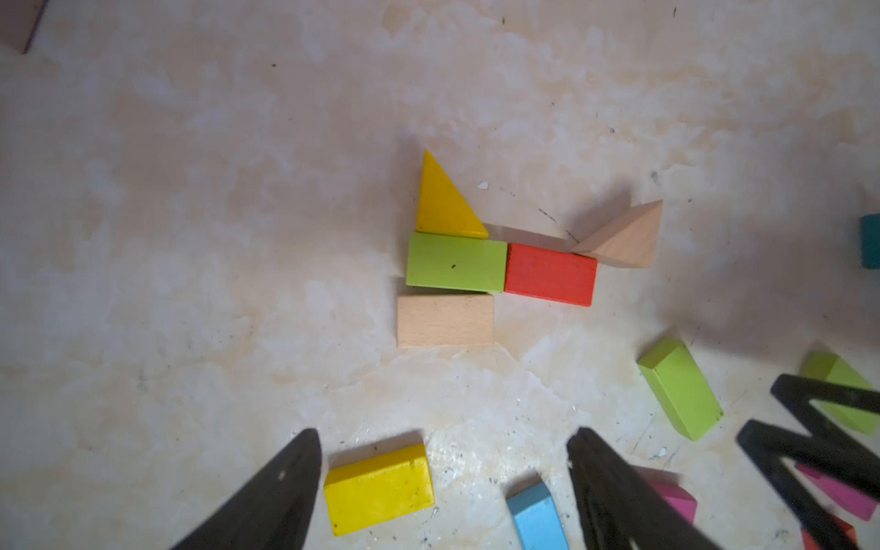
Can you measure the lime green block seen at (455, 261) to the tan triangle seen at (624, 240)? Report lengths in centimetres. Just the number.
Answer:
10.1
The tan block seen at (445, 321) less wide than 1 cm?
Answer:
no
What's your best estimate of how long the tan block seen at (445, 321) is? Report lengths in centimetres. Just the number.
Answer:
5.9
how far away is the lime green block seen at (455, 261) from the camera in this shot
Report lengths in centimetres. Just the number.
Answer:
18.5
The red block seen at (550, 273): how long? Report lengths in centimetres. Just the number.
Answer:
5.9
I want to know how far the red block seen at (550, 273) is from the camera. Report lengths in centimetres. Just the number.
Answer:
19.4
How much jaw opening does the red block seen at (550, 273) require? Report lengths in centimetres. Just the number.
Answer:
2.9
